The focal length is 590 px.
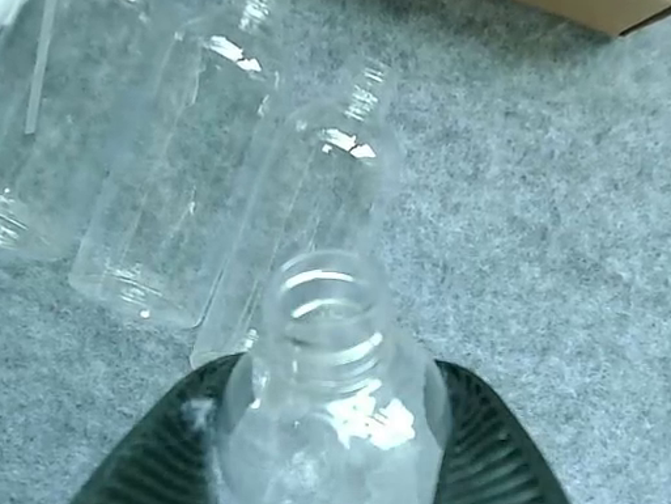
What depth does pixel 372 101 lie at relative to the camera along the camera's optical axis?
20.9cm

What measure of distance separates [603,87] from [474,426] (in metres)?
0.160

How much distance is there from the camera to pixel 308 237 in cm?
21.2

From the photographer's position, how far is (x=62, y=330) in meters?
0.212

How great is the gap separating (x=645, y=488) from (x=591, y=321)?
0.071 metres

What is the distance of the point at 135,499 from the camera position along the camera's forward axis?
84 millimetres

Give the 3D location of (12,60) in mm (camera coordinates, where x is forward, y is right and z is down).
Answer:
(204, -109, -64)

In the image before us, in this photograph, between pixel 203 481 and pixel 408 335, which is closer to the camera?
pixel 203 481

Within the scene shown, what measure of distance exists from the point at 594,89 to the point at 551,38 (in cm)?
2.4

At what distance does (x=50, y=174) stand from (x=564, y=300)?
18.9 centimetres

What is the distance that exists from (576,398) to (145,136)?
7.25 inches

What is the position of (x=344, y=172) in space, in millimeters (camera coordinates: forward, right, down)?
(211, 3, -28)

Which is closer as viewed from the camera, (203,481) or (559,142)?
(203,481)

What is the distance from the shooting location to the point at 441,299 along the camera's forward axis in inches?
8.49

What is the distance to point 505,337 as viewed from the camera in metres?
0.218

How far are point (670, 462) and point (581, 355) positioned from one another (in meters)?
0.057

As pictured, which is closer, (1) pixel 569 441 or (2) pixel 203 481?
(2) pixel 203 481

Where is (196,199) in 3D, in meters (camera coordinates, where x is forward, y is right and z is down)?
(0.210, -0.049, -0.018)

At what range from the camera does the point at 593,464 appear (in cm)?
22.3

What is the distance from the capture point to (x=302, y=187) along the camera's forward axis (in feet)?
0.691

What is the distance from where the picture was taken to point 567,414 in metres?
0.221
